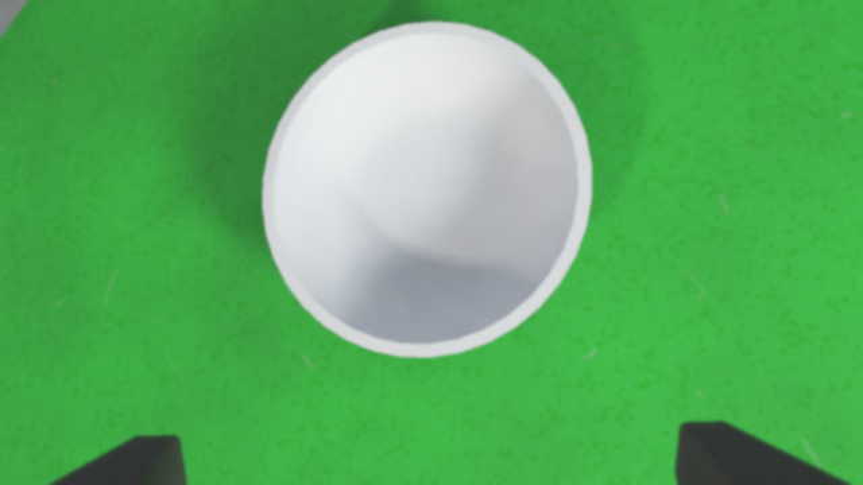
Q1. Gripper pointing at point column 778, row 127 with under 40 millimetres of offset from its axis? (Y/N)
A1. N

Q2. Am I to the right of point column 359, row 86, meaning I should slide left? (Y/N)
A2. Y

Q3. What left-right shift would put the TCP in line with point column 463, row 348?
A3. Close to 8 millimetres to the right.

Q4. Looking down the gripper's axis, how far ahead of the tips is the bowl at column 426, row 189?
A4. The bowl at column 426, row 189 is 102 millimetres ahead.

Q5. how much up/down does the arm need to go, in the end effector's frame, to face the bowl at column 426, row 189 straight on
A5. 8 millimetres up relative to the gripper axis.

